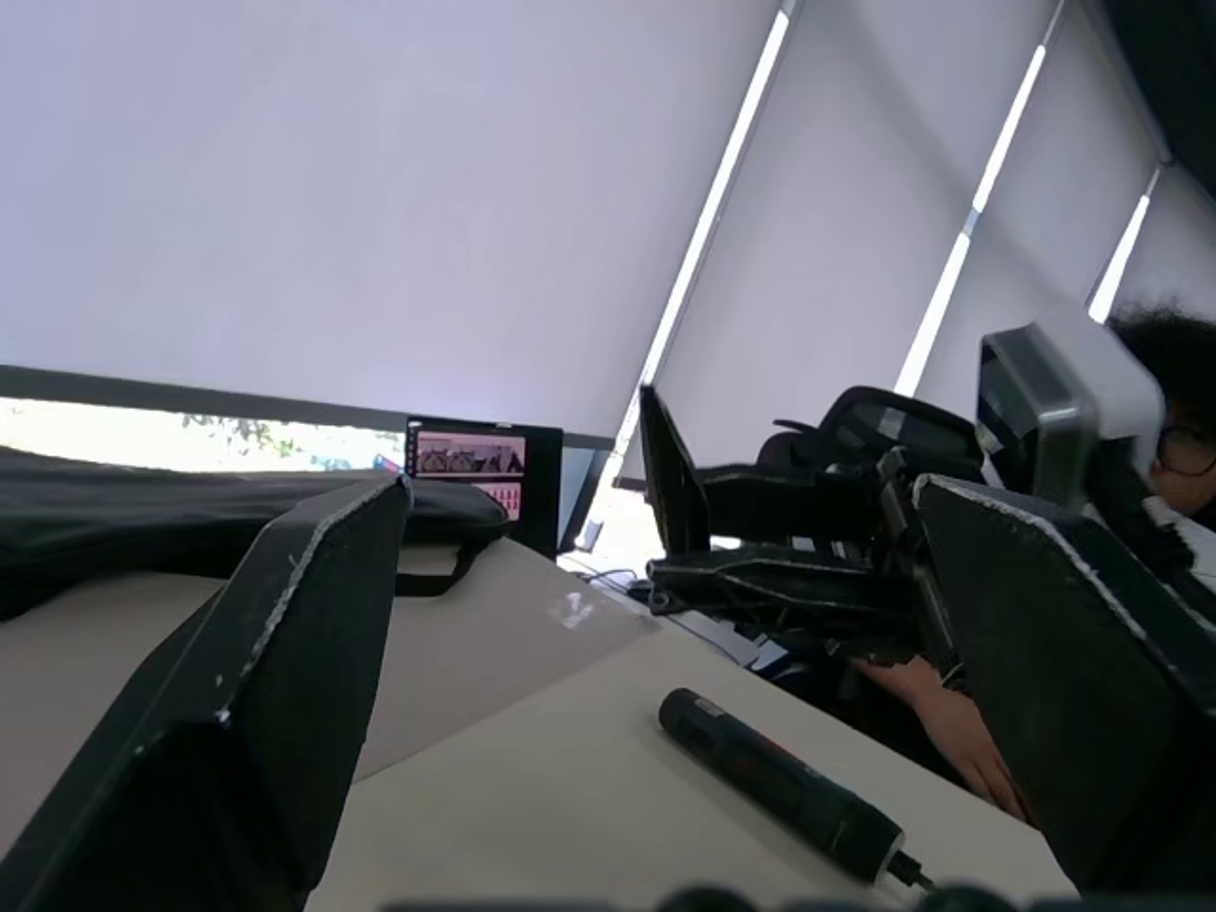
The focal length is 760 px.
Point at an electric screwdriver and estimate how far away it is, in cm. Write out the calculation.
Location: (778, 787)
Endpoints: (775, 815), (811, 768)
Apparent span = √((811 − 775)² + (815 − 768)²) = 59 px
True span ≈ 3.7 cm
Depth = focal length × true span / apparent span = 760 × 3.7 / 59 = 47.7 cm
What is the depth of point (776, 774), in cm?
47.5
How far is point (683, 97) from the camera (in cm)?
122.0
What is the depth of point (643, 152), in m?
1.205
